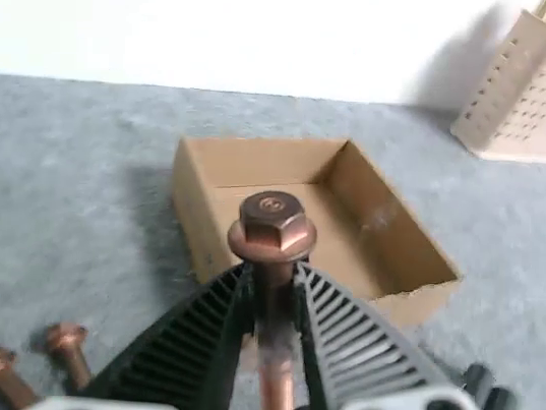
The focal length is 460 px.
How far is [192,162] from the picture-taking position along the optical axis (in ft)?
0.979

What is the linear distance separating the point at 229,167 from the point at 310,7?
22.0 centimetres

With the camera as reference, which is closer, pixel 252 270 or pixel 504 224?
pixel 252 270

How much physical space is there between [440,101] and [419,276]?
0.394 metres

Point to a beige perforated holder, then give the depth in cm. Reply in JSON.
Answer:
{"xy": [543, 67], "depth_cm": 49.9}

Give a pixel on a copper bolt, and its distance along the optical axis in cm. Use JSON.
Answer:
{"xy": [271, 230], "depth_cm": 9.8}

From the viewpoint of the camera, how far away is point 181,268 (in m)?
0.302

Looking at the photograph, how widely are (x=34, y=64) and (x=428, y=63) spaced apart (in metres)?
0.448

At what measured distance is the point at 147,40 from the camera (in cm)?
43.4

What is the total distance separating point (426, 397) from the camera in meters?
0.071

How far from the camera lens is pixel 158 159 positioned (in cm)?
38.0

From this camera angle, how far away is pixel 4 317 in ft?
0.798

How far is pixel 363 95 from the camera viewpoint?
0.582 meters

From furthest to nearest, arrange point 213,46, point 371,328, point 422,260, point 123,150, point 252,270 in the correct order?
point 213,46
point 123,150
point 422,260
point 252,270
point 371,328

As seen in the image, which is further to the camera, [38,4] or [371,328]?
[38,4]

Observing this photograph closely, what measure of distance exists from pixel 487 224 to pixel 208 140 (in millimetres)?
305

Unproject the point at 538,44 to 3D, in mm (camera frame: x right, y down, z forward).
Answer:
(295, -179, 501)

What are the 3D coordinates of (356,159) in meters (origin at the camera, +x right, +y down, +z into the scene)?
(0.070, -0.038, 0.380)

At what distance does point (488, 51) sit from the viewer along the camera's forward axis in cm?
60.6
